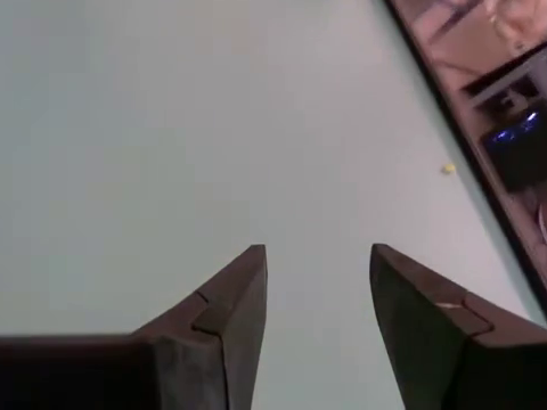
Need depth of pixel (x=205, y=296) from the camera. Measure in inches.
2.9 inches.
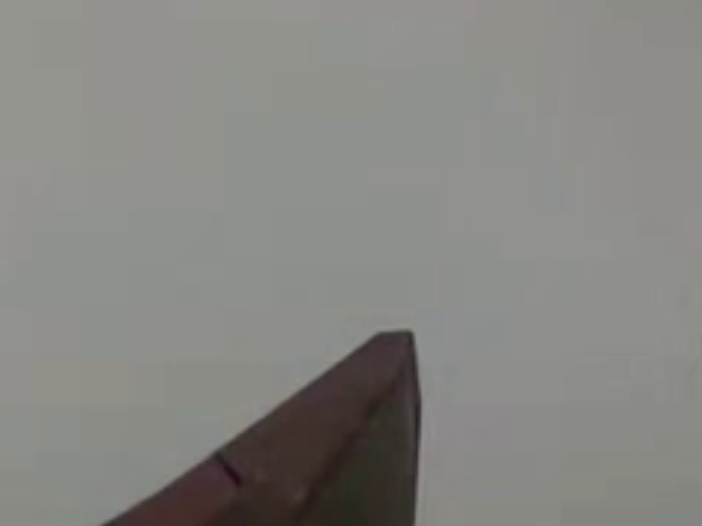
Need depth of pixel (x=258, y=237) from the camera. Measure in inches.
7.6 inches.
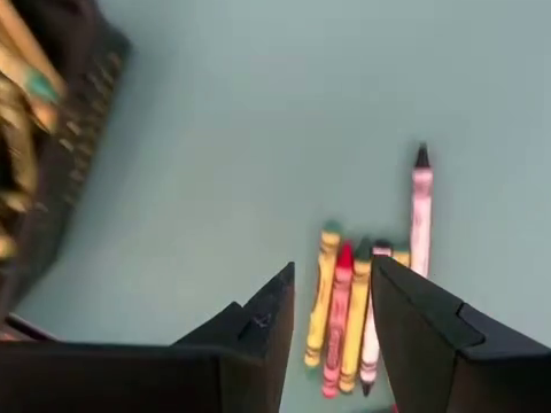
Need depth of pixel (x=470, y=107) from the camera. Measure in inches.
6.2 inches.
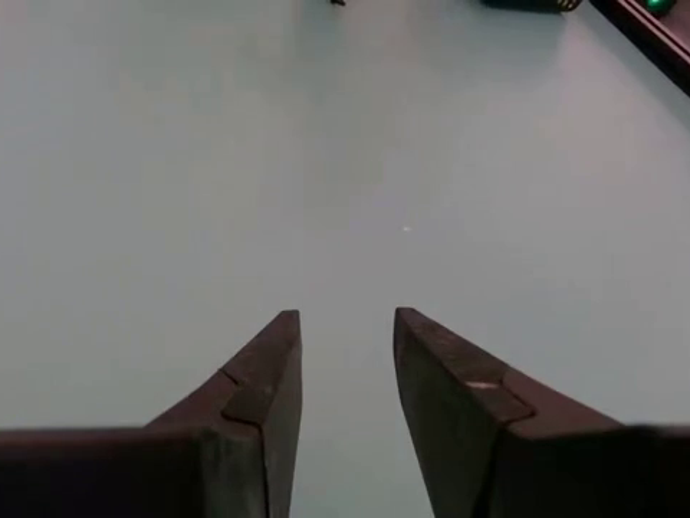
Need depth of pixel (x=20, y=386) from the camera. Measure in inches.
5.8 inches.
